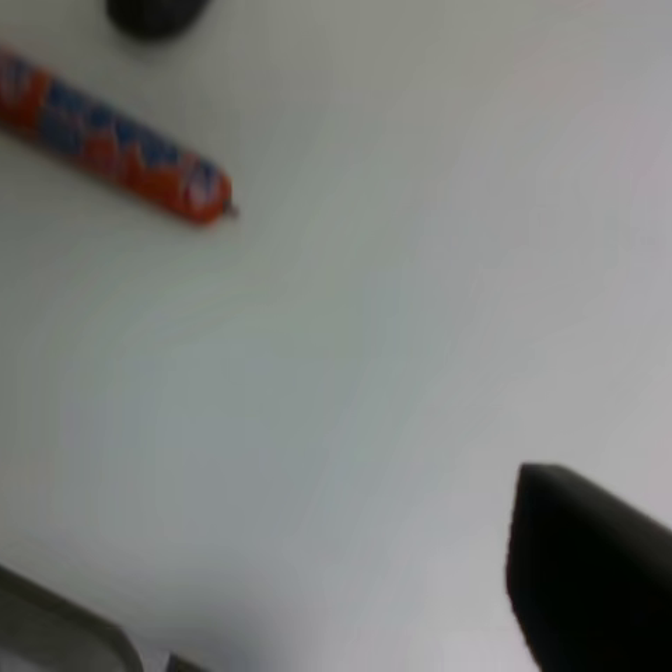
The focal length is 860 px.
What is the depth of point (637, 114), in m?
0.371
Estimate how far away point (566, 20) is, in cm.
37.4
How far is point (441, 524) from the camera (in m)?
0.364
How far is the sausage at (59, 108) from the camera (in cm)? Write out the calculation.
Actual size ≈ 2.6 cm
Edge pixels: (40, 144), (71, 87)
Size in the image = sqrt((71 - 40)^2 + (144 - 87)^2) = 65 px
Distance = focal length * actual size / size in the image = 860 * 2.6 / 65 = 34.4 cm
